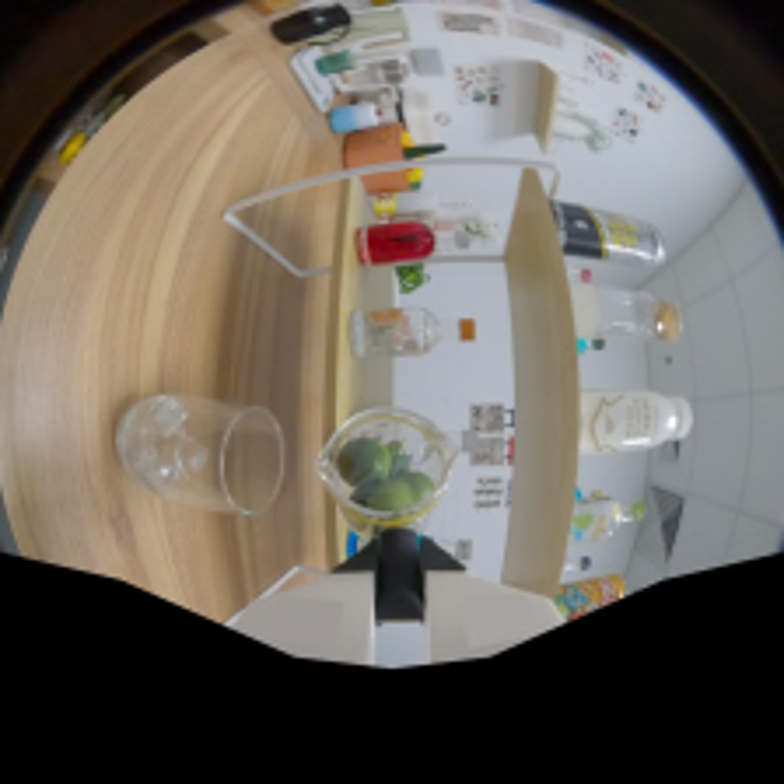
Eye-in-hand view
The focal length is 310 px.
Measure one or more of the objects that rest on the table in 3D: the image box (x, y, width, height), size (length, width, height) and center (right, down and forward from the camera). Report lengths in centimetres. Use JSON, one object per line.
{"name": "clear drinking glass", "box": [116, 396, 168, 118], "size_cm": [6.5, 6.3, 13.6], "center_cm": [-14.2, 3.8, 16.4]}

